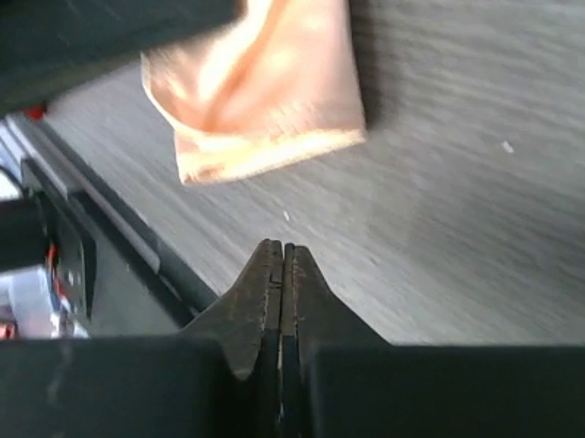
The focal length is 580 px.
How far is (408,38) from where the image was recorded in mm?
145

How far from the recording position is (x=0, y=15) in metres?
0.140

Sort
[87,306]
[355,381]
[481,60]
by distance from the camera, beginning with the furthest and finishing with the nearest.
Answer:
[87,306] > [481,60] > [355,381]

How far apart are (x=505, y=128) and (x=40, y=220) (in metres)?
0.426

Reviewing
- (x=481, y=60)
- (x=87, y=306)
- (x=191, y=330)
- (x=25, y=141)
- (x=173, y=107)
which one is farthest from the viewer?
(x=25, y=141)

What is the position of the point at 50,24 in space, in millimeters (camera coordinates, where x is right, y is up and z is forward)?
(-61, 49, 142)

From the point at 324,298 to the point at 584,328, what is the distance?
5.7cm

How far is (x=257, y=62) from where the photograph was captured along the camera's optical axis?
0.155 metres

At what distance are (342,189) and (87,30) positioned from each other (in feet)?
0.279

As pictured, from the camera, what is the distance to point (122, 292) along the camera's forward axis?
0.377 meters

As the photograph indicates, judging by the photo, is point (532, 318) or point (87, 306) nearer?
point (532, 318)

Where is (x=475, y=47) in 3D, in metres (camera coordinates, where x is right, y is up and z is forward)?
(0.042, 0.039, 0.129)

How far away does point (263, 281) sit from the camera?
0.378 feet

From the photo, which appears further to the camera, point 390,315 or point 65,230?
point 65,230

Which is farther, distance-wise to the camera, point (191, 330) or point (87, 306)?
point (87, 306)

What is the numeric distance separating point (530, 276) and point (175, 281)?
24.4 cm

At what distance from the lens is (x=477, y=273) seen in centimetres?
14.0

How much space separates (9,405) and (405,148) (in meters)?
0.132

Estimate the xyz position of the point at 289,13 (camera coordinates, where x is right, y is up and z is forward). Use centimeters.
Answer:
(-0.1, 5.5, 15.1)

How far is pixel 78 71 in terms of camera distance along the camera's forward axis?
0.481ft

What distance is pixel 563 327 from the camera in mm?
124

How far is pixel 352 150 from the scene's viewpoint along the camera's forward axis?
6.72 inches
